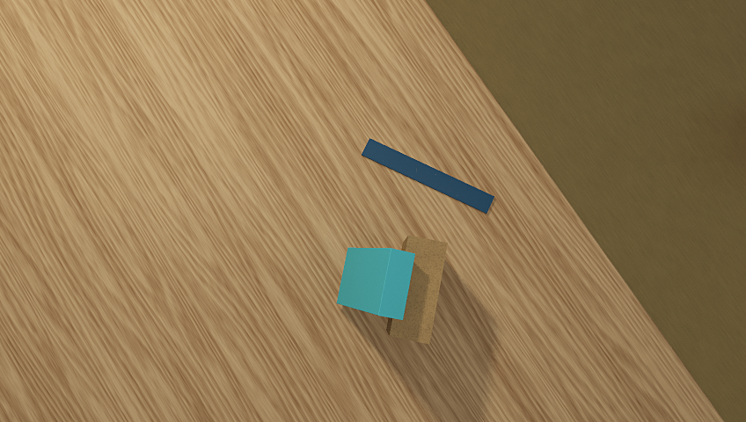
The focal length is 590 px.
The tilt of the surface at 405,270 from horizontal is 22 degrees.
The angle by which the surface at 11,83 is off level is 0 degrees.
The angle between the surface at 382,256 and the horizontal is 68 degrees.
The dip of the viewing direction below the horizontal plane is 82 degrees.
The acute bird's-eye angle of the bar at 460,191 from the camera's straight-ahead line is 69 degrees.
